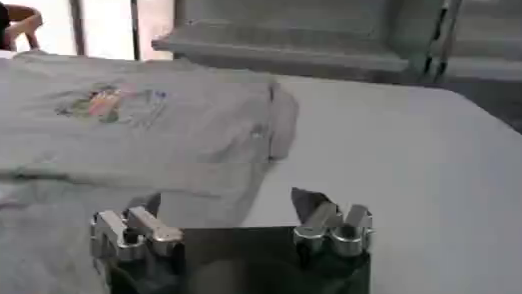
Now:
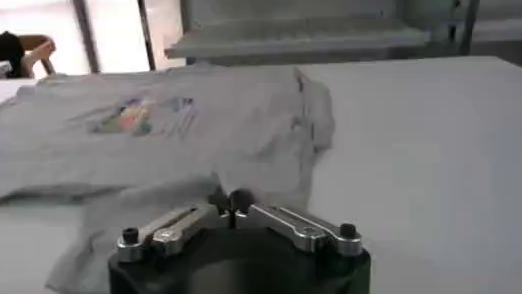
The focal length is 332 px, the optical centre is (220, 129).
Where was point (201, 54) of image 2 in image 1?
[188, 50]
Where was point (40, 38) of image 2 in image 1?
[27, 10]
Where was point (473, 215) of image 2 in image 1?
[396, 237]
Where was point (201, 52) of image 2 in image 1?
[188, 48]
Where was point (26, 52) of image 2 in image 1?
[11, 23]
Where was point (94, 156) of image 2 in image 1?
[55, 138]
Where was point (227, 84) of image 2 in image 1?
[201, 84]
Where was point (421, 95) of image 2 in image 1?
[381, 120]
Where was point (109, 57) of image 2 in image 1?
[95, 40]
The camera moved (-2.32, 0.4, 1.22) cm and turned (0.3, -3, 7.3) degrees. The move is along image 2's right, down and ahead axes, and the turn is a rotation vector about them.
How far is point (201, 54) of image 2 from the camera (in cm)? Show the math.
In image 1: (188, 50)
Lens distortion: small
Corrected for the turn = (188, 50) rotated by (-0.3, 3, -7.3) degrees = (196, 56)
Disparity in x = 196 − 201 = -5 px, too small to triangulate
Depth by eye ≈ 119.8 cm
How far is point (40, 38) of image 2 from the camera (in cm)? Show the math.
In image 1: (27, 10)
Lens distortion: small
Corrected for the turn = (27, 10) rotated by (-0.3, 3, -7.3) degrees = (37, 39)
Disparity in x = 37 − 40 = -3 px, too small to triangulate
Depth by eye ≈ 180.7 cm
